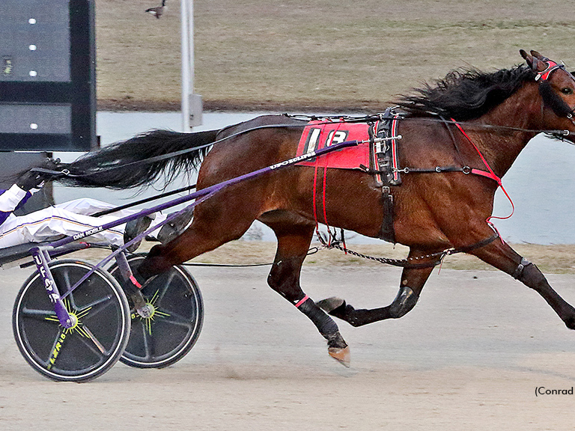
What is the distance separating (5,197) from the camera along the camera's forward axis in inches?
365

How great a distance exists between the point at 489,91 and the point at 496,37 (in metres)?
28.7

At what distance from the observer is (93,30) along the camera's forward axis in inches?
614

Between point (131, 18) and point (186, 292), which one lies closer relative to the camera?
point (186, 292)

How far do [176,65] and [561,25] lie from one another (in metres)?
8.24

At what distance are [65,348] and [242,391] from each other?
95cm

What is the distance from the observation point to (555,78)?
9732mm

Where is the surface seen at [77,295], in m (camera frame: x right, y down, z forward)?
(-1.05, 0.40, 9.59)

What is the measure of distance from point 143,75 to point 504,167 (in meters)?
26.3

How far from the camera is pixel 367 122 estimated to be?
1004 centimetres

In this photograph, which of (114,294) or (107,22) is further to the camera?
(107,22)

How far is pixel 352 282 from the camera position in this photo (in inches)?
563

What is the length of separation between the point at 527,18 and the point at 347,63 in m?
5.17

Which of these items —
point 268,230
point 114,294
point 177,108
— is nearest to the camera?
point 114,294

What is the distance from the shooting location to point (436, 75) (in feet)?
116

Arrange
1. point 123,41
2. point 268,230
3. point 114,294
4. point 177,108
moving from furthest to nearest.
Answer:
point 123,41 → point 177,108 → point 268,230 → point 114,294

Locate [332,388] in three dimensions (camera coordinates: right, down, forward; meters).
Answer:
(0.22, 0.84, 9.31)

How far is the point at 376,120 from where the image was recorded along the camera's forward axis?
9.95 metres

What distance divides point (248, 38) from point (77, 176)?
28.7 metres

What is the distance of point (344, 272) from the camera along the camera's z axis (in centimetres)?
1495

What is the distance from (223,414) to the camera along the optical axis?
331 inches

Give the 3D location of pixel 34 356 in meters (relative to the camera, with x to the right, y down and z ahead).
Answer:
(-1.25, 0.69, 9.46)

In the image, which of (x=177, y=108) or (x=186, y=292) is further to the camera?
(x=177, y=108)
